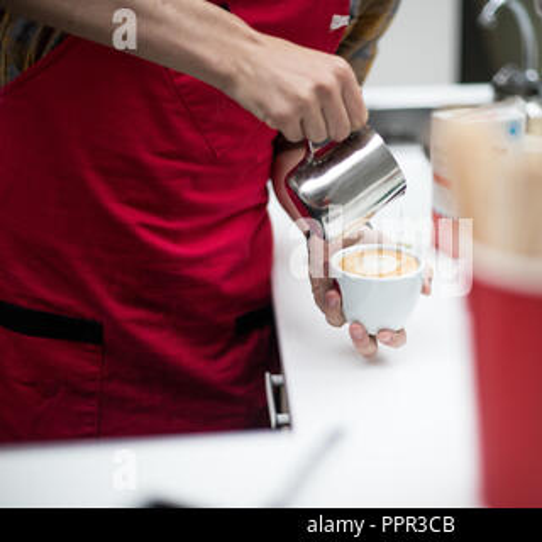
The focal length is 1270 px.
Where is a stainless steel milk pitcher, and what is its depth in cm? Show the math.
Location: (344, 183)
Edge pixels: (300, 212), (390, 154)
Apparent size = √((390 - 300)² + (212 - 154)²) = 107 px
Actual size ≈ 9.9 cm
Depth = focal length · actual size / apparent size = 1270 · 9.9 / 107 = 117.5 cm
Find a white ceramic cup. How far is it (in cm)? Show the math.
Location: (378, 292)
Edge pixels: (331, 273), (414, 305)
Apparent size = √((414 - 331)² + (305 - 273)²) = 89 px
Actual size ≈ 8.2 cm
Depth = focal length · actual size / apparent size = 1270 · 8.2 / 89 = 117.0 cm
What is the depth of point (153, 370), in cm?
143.0
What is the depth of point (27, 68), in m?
1.31
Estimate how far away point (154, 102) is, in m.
1.30
